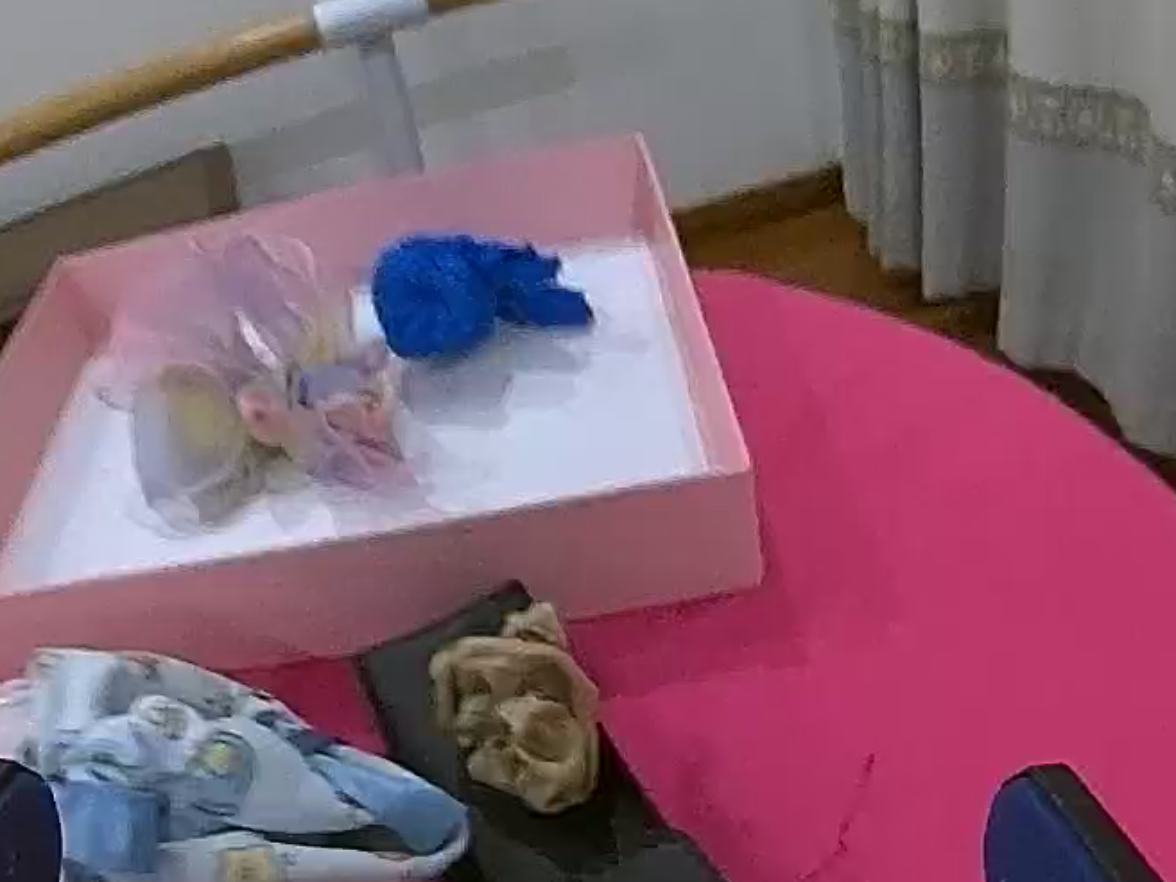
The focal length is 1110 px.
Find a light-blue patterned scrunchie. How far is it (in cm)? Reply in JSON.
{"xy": [223, 793], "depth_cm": 23.4}
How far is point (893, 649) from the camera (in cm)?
29.4
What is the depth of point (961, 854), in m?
0.24
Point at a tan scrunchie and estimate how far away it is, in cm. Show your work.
Location: (518, 712)
Edge pixels: (479, 634), (569, 810)
Span in the image = √((569 - 479)² + (810 - 634)²) = 198 px
Real span ≈ 4.6 cm
Depth = focal length × real span / span in the image = 1110 × 4.6 / 198 = 25.8 cm
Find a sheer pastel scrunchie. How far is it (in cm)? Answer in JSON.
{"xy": [259, 398], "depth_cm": 39.5}
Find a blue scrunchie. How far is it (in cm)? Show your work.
Location: (456, 291)
Edge pixels: (373, 315), (560, 266)
Span in the image = √((560 - 373)² + (315 - 266)²) = 193 px
Real span ≈ 7.5 cm
Depth = focal length × real span / span in the image = 1110 × 7.5 / 193 = 43.1 cm
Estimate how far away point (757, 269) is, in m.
1.79
